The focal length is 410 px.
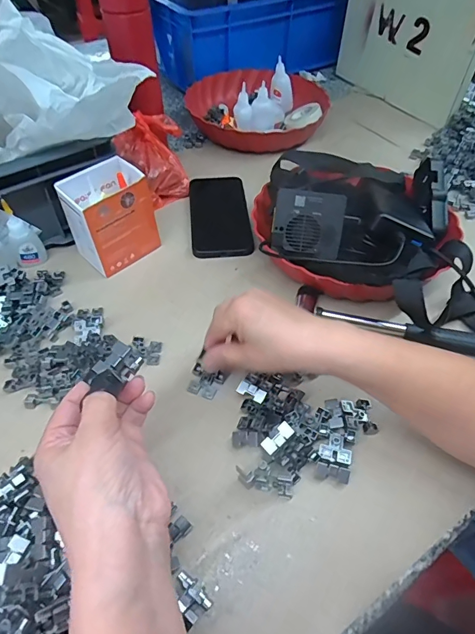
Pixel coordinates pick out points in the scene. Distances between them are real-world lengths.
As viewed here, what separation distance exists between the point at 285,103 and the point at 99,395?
70.9 cm

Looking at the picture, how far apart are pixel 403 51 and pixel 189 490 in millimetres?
820

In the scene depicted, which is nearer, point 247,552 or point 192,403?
point 247,552

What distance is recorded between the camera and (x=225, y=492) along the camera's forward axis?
0.339 m

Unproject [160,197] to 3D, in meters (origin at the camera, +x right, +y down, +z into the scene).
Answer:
(-0.111, -0.172, 0.593)

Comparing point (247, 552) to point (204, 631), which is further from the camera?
point (247, 552)

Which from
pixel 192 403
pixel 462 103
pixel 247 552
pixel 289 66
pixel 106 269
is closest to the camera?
pixel 247 552

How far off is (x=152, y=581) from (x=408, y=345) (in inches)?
9.56

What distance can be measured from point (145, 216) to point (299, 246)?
0.615 ft

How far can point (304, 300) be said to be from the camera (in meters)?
0.454

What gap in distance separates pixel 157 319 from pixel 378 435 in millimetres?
257

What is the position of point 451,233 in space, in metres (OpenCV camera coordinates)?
(0.258, -0.100, 0.492)

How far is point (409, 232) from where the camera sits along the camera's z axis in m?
0.439

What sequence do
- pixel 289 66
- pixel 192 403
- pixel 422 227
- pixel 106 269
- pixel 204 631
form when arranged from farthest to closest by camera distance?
pixel 289 66 > pixel 106 269 > pixel 422 227 > pixel 192 403 > pixel 204 631

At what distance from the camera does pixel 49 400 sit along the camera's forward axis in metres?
0.387

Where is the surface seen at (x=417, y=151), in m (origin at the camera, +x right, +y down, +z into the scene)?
(0.305, -0.280, 0.694)

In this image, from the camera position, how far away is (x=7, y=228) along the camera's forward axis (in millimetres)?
473

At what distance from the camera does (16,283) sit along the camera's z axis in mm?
466

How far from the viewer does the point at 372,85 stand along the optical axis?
2.730 ft

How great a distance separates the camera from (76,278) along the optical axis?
0.504 meters

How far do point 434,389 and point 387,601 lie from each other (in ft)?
0.515

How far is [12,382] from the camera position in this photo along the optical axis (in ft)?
1.309

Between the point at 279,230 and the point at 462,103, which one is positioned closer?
the point at 279,230
